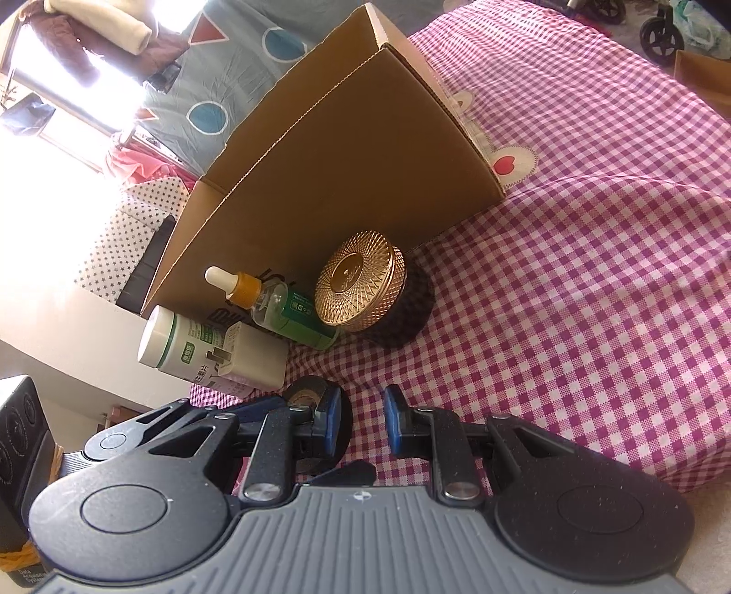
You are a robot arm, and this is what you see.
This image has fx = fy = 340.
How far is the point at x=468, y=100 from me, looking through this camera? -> ~23.8 centimetres.
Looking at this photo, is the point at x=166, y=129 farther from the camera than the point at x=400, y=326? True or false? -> True.
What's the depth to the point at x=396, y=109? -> ~13.2 centimetres.
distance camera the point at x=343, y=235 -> ~19.9 centimetres.
